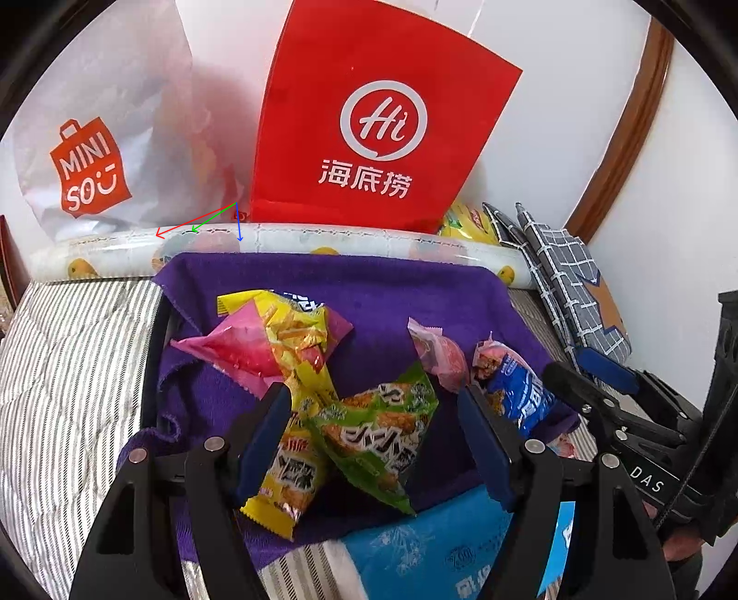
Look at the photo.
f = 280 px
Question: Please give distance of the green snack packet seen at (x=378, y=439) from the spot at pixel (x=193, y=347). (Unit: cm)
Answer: distance from the green snack packet seen at (x=378, y=439) to the spot at pixel (x=193, y=347) is roughly 10.6 centimetres

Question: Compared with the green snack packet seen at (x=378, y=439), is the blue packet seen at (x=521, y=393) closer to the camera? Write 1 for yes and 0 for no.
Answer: 0

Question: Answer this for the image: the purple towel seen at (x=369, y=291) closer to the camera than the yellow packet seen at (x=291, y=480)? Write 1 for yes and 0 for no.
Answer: 0

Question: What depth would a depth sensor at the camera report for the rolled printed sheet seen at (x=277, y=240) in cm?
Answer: The picture puts the rolled printed sheet seen at (x=277, y=240) at a depth of 22.8 centimetres.

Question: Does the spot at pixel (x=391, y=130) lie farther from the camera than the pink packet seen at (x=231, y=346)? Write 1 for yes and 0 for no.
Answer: 1

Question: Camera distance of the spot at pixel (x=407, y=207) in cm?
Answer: In this image, the depth of the spot at pixel (x=407, y=207) is roughly 30.1 centimetres.

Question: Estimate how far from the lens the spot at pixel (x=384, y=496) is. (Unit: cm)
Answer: In this image, the depth of the spot at pixel (x=384, y=496) is roughly 11.0 centimetres.

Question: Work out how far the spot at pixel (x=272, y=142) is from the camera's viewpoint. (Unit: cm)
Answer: The z-distance from the camera to the spot at pixel (x=272, y=142) is 21.3 centimetres.

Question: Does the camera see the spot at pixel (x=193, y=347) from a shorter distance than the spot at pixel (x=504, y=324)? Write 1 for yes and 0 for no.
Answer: 1

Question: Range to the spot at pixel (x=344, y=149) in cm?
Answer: The camera sees the spot at pixel (x=344, y=149) at a depth of 23.7 centimetres.

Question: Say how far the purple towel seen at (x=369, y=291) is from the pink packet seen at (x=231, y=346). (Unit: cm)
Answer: distance from the purple towel seen at (x=369, y=291) to the pink packet seen at (x=231, y=346) is roughly 15.7 centimetres

